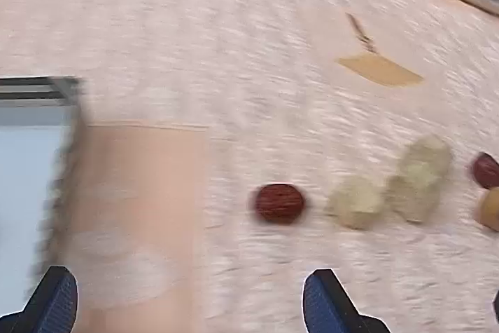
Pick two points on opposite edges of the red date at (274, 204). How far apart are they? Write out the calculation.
True size ≈ 2.9 cm
Endpoints: (250, 204), (307, 204)
Size in pixels = 307 - 250 = 57 px
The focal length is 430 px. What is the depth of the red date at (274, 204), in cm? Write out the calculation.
Distance = focal length * true size / size in pixels = 430 * 2.9 / 57 = 21.9 cm
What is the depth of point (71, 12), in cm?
33.6
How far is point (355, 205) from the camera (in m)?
0.208
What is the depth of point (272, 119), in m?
0.264
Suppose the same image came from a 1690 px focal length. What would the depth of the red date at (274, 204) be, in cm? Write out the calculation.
Distance = focal length * true size / size in pixels = 1690 * 2.9 / 57 = 86.0 cm
